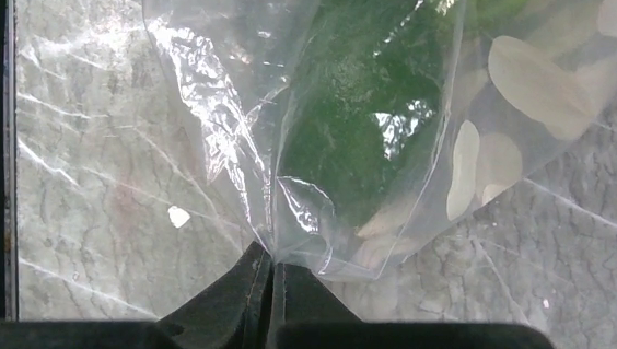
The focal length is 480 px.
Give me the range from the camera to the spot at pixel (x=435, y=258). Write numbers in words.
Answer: two hundred twenty-seven millimetres
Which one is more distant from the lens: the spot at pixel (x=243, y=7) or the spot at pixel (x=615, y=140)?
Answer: the spot at pixel (x=615, y=140)
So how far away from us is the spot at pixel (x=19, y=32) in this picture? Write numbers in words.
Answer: two hundred five millimetres
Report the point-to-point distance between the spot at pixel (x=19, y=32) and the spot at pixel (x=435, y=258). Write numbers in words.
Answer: two hundred fifteen millimetres
